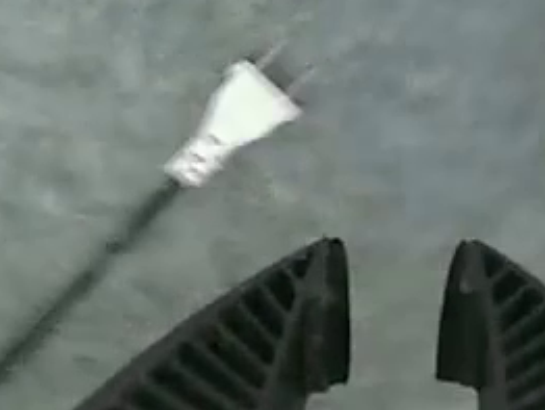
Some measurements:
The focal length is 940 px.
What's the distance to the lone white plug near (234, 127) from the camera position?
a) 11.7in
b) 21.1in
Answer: a) 11.7in
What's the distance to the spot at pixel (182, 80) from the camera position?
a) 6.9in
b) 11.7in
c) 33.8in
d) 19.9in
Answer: b) 11.7in
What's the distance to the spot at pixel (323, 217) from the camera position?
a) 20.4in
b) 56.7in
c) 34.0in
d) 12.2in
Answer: d) 12.2in
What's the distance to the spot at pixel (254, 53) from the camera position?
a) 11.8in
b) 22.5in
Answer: a) 11.8in
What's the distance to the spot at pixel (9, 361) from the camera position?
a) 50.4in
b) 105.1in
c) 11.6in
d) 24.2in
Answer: c) 11.6in
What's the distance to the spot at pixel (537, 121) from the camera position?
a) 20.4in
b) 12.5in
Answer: b) 12.5in
